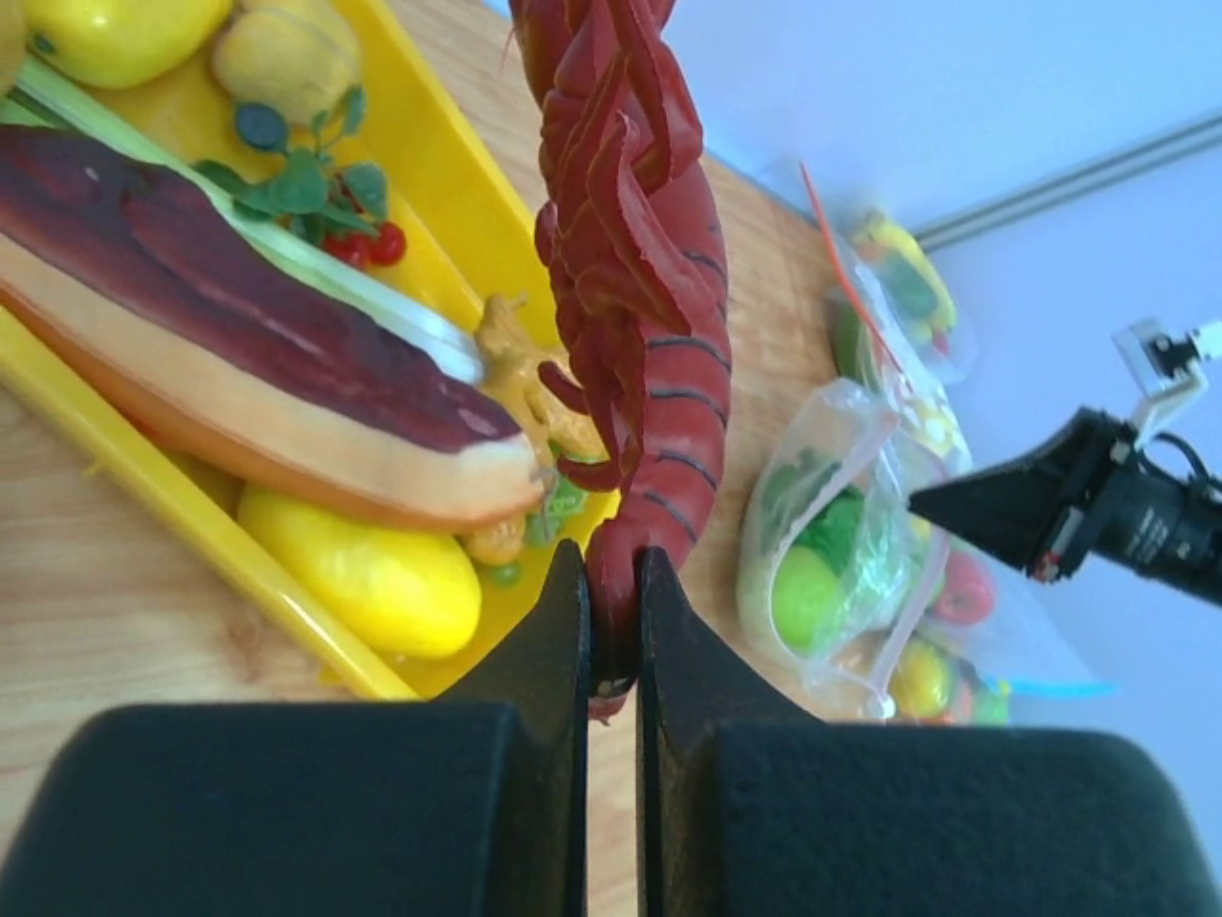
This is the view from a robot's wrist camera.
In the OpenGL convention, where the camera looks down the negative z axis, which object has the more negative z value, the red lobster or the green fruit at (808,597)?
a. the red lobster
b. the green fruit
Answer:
b. the green fruit
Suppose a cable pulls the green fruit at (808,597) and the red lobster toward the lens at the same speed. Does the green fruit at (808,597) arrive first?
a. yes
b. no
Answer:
b. no
